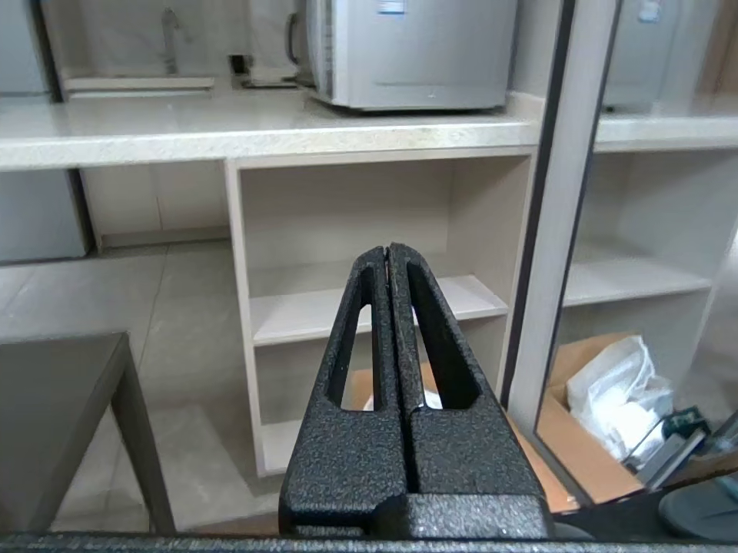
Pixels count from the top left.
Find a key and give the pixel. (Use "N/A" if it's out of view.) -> N/A
